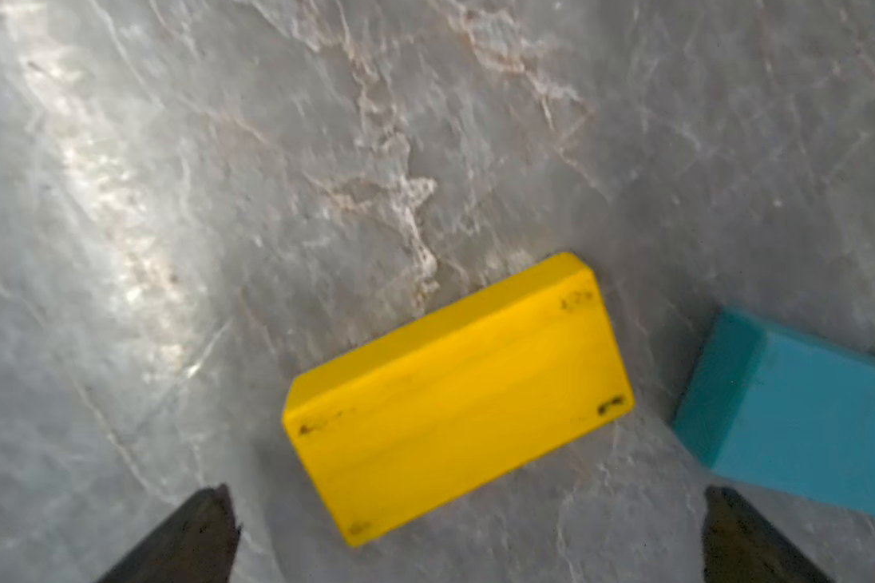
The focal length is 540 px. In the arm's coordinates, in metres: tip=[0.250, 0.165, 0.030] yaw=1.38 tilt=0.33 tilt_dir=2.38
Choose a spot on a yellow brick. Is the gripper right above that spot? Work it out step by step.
Yellow brick: at (455, 400)
Where the gripper would land: (453, 510)
Error right in the picture ≈ 0.000 m
Error up in the picture ≈ 0.020 m
Picture right, in the arm's axes = (cos(yaw), sin(yaw)) = (cos(1.38), sin(1.38)) = (0.190, 0.982)
Picture up, in the arm's axes = (-sin(yaw), cos(yaw)) = (-0.982, 0.190)
Move = error right · picture right + error up · picture up = 0.000 · (0.190, 0.982) + 0.020 · (-0.982, 0.190) = (-0.020, 0.004) m
New position = tip + move = (0.250, 0.165) + (-0.020, 0.004) = (0.230, 0.169) m
Distance to move = √((-0.020)² + 0.004²) = 0.02040 m
Lined up (within 0.02 m)? 0.02040 ≥ 0.02, so no
